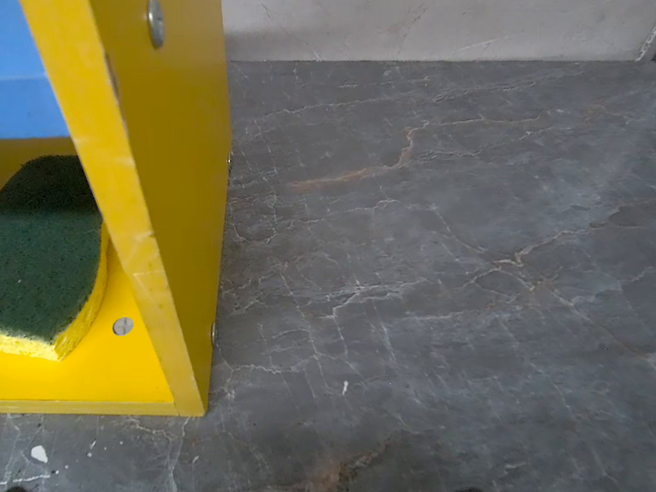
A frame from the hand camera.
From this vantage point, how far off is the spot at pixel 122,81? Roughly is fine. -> roughly 0.08 metres
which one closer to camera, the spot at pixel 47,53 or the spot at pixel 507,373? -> the spot at pixel 47,53
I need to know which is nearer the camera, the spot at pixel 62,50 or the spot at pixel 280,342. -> the spot at pixel 62,50
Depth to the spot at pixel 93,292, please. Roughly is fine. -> roughly 0.18 metres
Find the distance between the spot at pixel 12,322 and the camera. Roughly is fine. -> roughly 0.16 metres
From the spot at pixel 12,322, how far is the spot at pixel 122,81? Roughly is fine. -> roughly 0.14 metres
